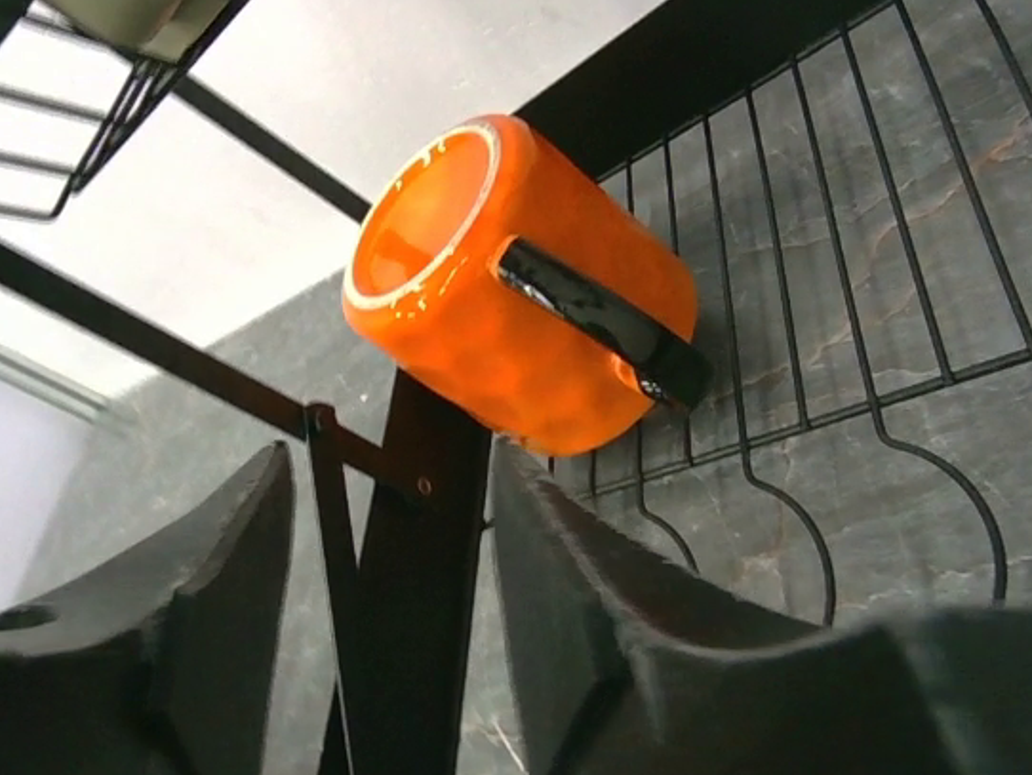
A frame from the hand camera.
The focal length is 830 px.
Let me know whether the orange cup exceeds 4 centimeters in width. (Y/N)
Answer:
Y
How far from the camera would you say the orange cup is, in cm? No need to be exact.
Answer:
23
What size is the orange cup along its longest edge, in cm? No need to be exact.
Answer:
11
